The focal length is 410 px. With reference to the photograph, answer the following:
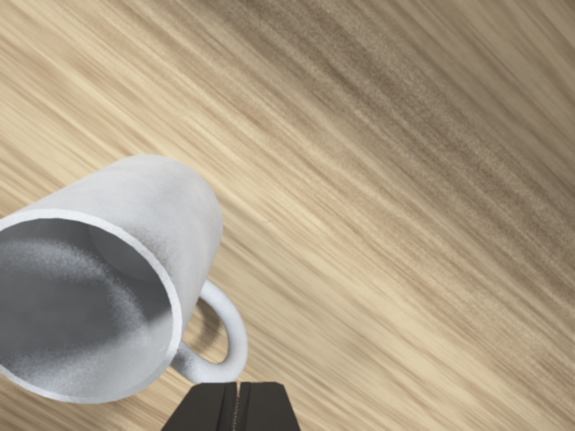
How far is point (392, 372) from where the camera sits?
264 mm

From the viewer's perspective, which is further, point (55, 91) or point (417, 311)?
point (417, 311)

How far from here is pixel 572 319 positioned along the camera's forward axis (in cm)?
25.1

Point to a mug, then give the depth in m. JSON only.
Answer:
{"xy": [105, 291], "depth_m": 0.216}

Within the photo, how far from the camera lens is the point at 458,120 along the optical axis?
213mm

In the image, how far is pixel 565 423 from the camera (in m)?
0.28

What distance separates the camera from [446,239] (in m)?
0.23

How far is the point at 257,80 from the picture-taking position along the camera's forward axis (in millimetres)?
207

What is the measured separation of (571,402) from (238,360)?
0.761ft

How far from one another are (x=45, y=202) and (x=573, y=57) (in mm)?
242

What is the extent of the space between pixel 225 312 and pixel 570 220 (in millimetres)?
196

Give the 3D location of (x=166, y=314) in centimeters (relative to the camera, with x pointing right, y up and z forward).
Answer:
(-5.8, -4.8, 20.0)

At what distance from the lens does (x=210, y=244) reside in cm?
19.6

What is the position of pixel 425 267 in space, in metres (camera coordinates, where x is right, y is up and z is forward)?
(0.080, -0.030, 0.240)

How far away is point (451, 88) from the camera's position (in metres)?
0.21

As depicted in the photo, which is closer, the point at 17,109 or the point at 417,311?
the point at 17,109

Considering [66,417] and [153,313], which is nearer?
[153,313]

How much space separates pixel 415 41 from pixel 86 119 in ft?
0.56
